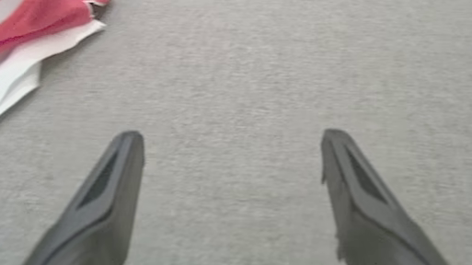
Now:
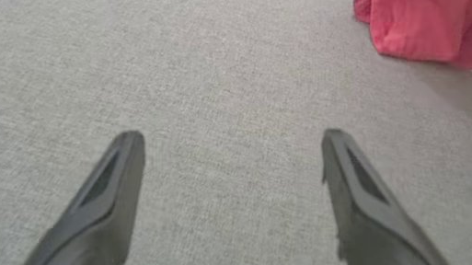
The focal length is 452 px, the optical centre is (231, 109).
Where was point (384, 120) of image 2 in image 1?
[450, 104]
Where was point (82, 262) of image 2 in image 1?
on the gripper
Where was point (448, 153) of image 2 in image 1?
out of view
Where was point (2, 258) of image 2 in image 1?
out of view
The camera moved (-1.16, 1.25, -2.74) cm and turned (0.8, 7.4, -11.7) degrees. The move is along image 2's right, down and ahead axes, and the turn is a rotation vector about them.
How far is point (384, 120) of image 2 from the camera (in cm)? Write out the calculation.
Same point in image 1: (450, 104)
Lens distortion: small
Without the rotation = (450, 104) rotated by (-0.8, -7.4, 11.7) degrees = (378, 147)
Shift in y = 147 − 120 = 27 px
Pixels from centre = 147 − 109 = 38 px
Depth = (focal length × move down − pixels from centre × move ahead) / shift = (452 × 1.25 − 38 × (-2.74)) / 27 = (565 − (-104.12)) / 27 = 669.12 / 27 = 24.8 cm
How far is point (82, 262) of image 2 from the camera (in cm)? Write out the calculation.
Same point in image 1: it moves with the camera, so can't triangulate
Depth by eye ≈ 7.3 cm
